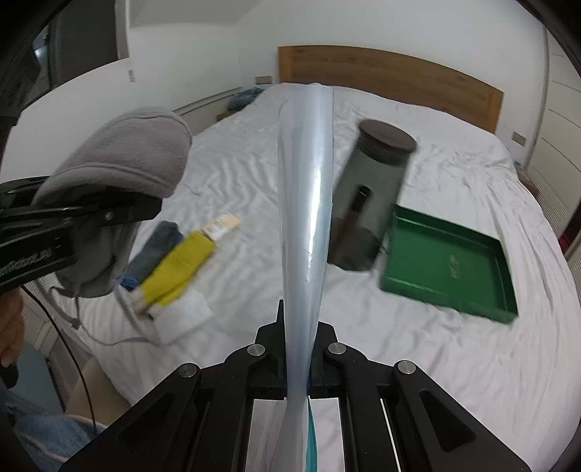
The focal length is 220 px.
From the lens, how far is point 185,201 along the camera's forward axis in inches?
20.97

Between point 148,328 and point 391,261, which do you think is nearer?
point 148,328

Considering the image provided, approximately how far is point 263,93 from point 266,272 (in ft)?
4.706

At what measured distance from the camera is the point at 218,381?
6.1cm

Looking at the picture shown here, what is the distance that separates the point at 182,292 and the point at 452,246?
58.0cm

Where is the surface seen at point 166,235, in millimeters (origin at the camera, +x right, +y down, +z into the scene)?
(-280, -24, 437)

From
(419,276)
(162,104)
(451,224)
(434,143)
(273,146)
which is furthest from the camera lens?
(162,104)

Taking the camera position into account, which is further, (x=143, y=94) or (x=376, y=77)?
(x=376, y=77)

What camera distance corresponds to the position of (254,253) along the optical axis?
414mm

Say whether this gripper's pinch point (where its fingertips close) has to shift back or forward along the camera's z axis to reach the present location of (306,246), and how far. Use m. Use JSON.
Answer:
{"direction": "back", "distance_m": 0.046}

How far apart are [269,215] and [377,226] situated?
23.3cm

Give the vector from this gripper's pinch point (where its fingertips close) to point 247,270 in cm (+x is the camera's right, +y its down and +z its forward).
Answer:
(-8.2, 0.5, 25.8)

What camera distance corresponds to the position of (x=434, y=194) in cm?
56.1

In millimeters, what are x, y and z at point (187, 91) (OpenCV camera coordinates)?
(-815, -1202, 1283)

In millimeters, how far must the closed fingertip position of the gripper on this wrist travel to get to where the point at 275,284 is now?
242

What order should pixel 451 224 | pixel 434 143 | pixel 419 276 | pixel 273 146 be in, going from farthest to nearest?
pixel 434 143 → pixel 273 146 → pixel 451 224 → pixel 419 276

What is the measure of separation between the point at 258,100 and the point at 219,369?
1534 millimetres

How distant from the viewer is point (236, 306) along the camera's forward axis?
34.0 centimetres

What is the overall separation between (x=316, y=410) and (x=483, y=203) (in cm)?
77.8

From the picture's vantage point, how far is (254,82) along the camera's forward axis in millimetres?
1667

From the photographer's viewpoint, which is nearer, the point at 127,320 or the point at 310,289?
the point at 310,289

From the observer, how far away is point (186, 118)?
55.99 inches

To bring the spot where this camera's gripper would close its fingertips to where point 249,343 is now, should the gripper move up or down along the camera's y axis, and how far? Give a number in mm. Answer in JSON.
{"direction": "down", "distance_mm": 103}

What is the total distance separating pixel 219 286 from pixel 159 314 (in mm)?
122

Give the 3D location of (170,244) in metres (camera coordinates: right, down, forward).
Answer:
(-0.264, -0.006, 0.432)

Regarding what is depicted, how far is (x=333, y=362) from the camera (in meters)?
0.075

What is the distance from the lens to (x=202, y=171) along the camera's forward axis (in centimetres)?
63.5
